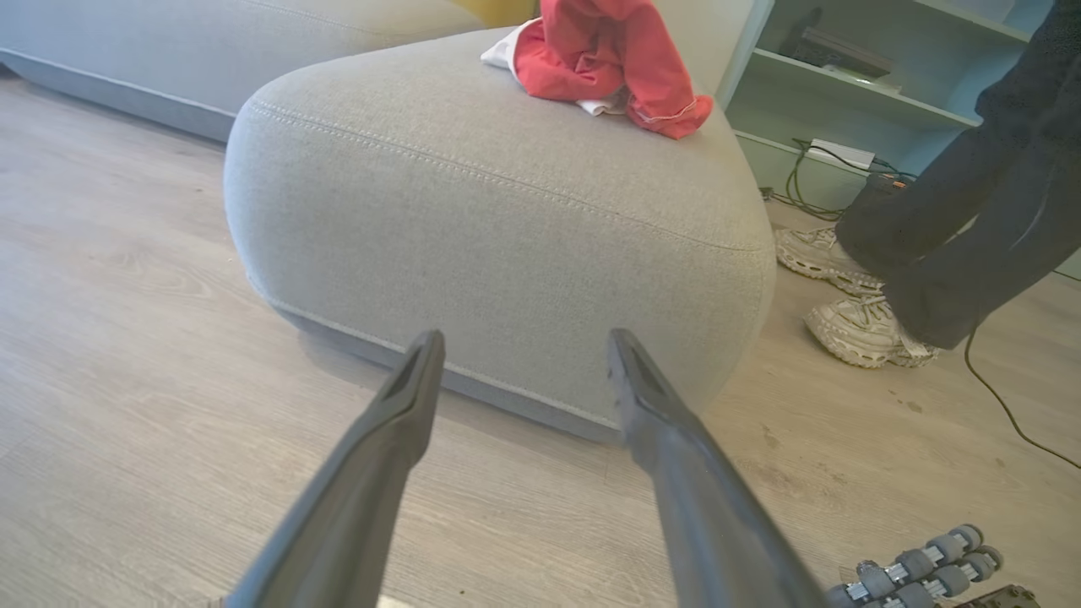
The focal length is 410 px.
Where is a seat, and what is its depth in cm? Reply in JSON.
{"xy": [507, 211], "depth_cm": 36.6}
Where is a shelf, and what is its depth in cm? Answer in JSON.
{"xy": [850, 89], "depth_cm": 144.9}
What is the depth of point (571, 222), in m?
0.358
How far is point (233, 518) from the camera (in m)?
0.412
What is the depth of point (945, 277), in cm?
76.2
